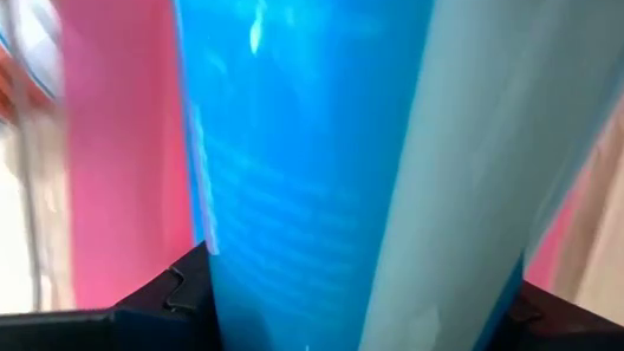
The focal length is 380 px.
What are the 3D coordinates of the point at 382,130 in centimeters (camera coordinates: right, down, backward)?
(0.8, -0.5, -4.6)

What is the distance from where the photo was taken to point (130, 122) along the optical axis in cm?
19.8

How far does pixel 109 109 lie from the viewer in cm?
19.8

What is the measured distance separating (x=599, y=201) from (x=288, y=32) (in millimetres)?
209

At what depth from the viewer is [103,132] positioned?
7.97 inches

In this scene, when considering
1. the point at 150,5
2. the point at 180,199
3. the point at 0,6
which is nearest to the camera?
the point at 0,6

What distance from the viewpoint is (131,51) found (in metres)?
0.19

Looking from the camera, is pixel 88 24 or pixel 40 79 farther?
pixel 88 24

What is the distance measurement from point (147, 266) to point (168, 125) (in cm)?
8.3

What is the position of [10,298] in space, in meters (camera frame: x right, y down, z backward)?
(-0.205, 0.084, -0.252)

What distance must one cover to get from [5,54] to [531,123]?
0.18 metres

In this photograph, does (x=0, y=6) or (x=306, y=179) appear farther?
(x=0, y=6)

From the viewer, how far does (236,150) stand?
0.05 meters

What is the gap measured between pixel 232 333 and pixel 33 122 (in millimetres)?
219

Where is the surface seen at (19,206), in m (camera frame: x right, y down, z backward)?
(-0.182, 0.019, -0.232)

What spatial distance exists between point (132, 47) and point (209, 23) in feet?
0.55

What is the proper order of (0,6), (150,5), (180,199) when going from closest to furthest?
(0,6) < (150,5) < (180,199)

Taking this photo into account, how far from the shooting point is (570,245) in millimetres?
198

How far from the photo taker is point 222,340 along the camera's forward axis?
0.209 ft

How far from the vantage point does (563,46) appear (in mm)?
43

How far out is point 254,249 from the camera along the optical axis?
5.5 centimetres

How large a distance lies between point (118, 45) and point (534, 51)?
19.5cm

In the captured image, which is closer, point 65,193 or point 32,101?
point 32,101
